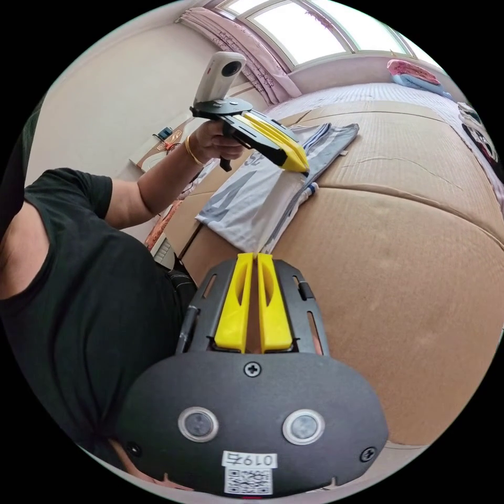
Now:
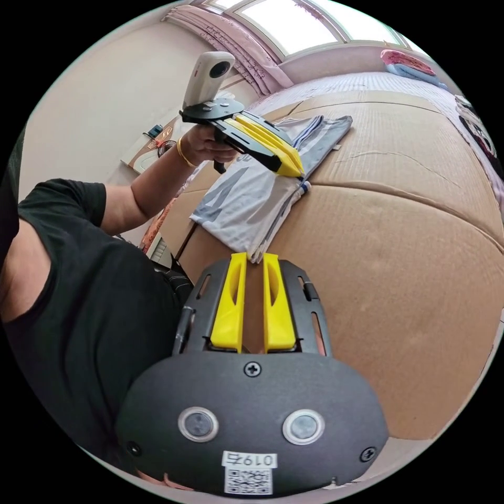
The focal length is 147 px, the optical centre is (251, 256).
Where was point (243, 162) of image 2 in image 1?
[251, 166]
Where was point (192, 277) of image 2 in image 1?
[196, 277]
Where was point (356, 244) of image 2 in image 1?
[364, 243]
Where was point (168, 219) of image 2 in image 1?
[173, 221]
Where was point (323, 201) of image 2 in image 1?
[330, 202]
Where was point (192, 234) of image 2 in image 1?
[197, 234]
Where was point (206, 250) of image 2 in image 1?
[211, 250]
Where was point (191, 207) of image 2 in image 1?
[197, 208]
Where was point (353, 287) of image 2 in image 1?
[361, 285]
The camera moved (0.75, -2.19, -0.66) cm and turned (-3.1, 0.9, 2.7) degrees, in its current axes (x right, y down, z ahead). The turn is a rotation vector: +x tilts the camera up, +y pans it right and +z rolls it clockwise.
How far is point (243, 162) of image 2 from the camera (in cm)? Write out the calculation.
Match in image 1: (251, 166)
Lens distortion: too large to triangulate
Depth: about 62.0 cm
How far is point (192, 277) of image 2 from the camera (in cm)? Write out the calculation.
Match in image 1: (196, 277)
Lens distortion: small
With the camera's turn undone = (196, 277) rotated by (3.1, -0.9, -2.7) degrees = (195, 272)
Disparity in y = 272 - 277 = -5 px, too small to triangulate
Depth: about 50.1 cm
